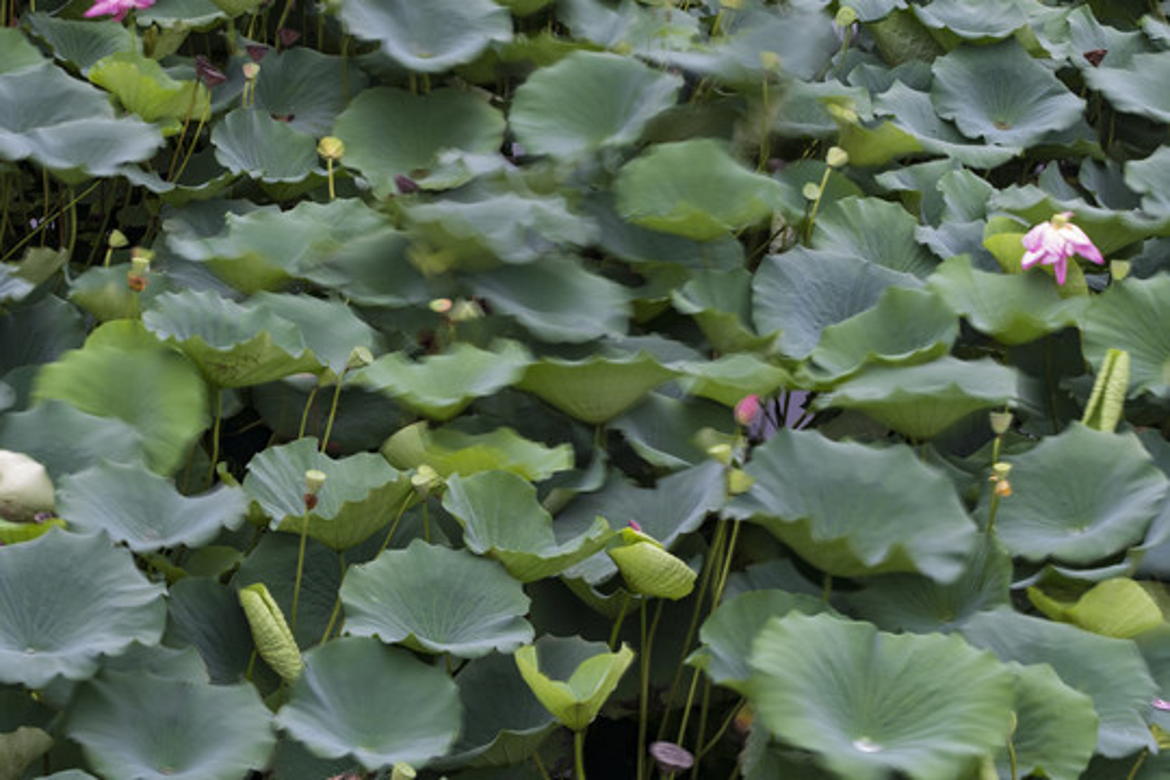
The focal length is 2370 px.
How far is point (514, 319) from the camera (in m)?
4.904
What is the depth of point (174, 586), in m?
4.246
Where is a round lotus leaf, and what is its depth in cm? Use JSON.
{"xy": [859, 508], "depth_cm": 439.3}
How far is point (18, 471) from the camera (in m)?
4.294
